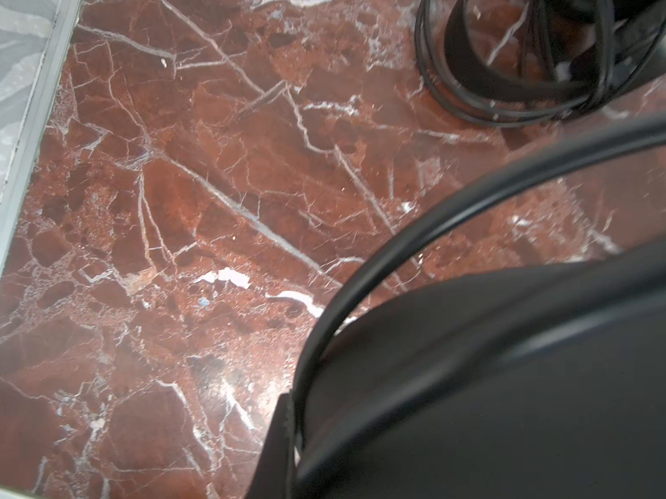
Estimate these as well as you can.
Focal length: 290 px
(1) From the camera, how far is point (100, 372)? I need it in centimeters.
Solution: 25.8
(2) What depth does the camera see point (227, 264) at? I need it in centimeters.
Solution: 27.5
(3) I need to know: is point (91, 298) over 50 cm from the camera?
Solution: No.
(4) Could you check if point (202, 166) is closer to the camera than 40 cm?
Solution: Yes.
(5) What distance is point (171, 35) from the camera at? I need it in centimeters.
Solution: 27.7
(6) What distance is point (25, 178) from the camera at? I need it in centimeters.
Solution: 26.1
